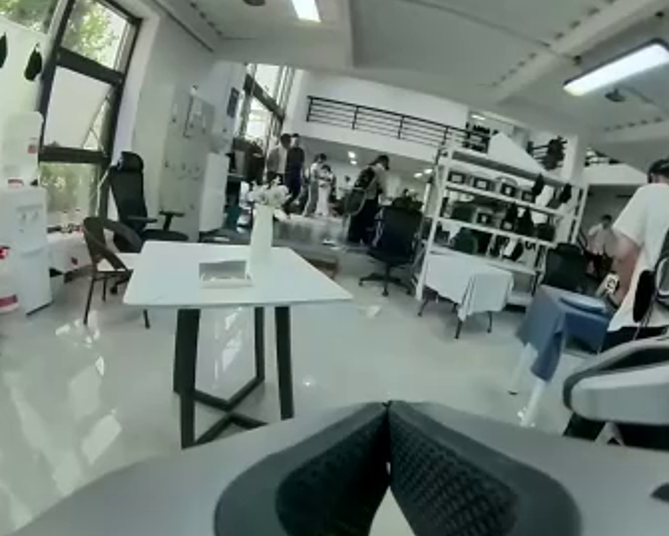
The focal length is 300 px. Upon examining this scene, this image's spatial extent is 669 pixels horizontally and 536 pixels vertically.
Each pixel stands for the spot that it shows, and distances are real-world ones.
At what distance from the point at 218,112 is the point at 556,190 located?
16.887 ft

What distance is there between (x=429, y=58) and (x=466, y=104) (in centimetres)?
86.5

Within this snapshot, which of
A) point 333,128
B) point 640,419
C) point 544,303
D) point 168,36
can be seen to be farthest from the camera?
point 333,128

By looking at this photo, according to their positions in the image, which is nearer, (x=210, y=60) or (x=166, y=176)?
(x=166, y=176)

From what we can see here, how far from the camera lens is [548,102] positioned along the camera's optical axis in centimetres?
306.6

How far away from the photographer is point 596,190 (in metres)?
4.26

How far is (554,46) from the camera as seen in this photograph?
1.88 metres

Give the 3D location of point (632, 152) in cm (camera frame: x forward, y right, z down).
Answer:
(301.7, 441.8, -177.6)

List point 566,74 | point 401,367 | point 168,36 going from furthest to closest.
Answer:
point 168,36 > point 566,74 > point 401,367

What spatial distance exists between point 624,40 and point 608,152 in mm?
2814

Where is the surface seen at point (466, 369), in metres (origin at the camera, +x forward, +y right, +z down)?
(2.076, 0.990, 0.788)

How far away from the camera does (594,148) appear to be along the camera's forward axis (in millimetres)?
3422

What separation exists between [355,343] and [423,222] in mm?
2095

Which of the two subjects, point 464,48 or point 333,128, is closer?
point 464,48

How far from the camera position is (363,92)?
4.92 meters

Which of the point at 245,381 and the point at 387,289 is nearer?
the point at 245,381

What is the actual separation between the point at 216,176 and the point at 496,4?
3.72 meters

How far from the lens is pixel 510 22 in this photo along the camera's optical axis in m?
1.90

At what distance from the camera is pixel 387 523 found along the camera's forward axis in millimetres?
981

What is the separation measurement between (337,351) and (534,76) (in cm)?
329.8

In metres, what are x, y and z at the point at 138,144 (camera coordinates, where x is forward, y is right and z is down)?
(2.732, -2.029, -1.227)

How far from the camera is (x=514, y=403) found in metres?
1.69

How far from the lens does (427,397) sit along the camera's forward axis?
5.683ft
